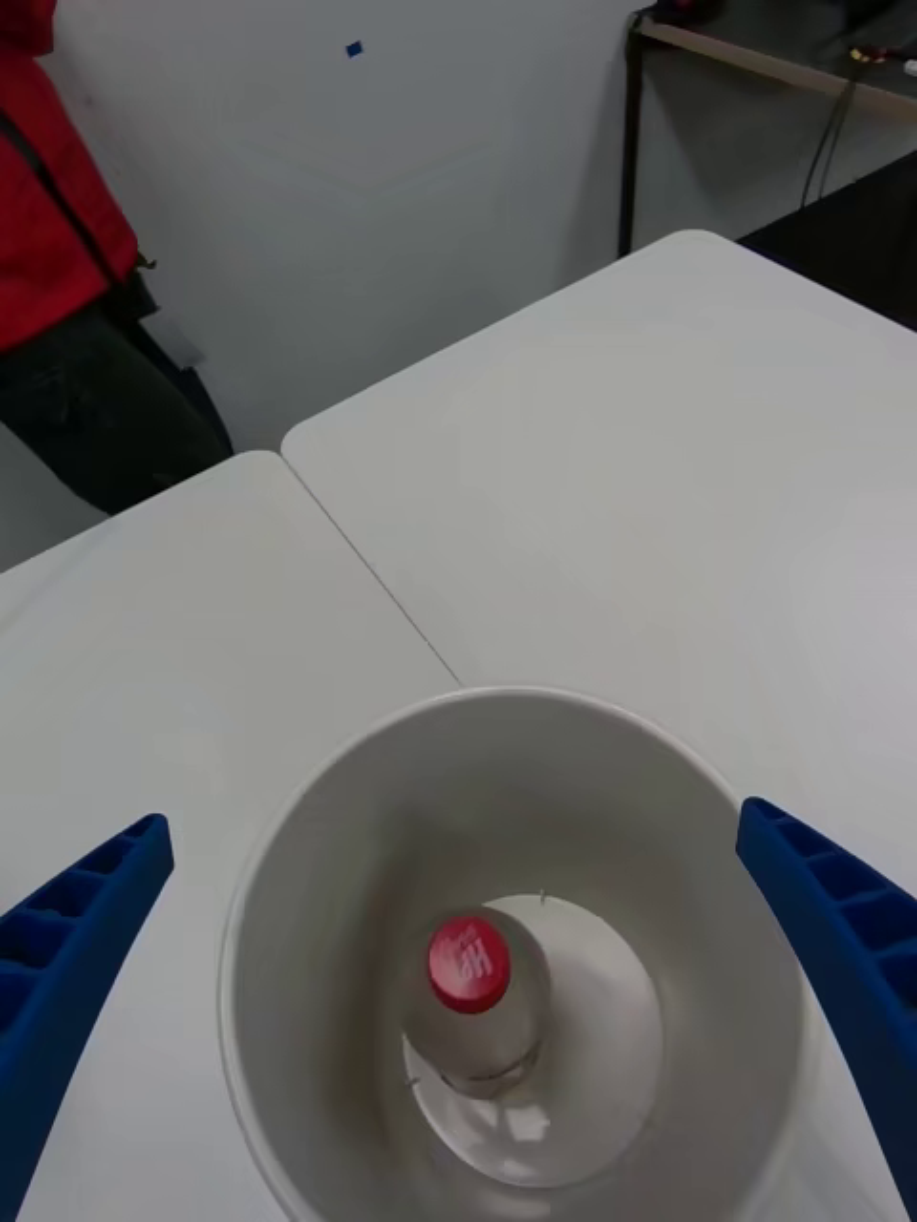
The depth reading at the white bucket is 37.5 centimeters.
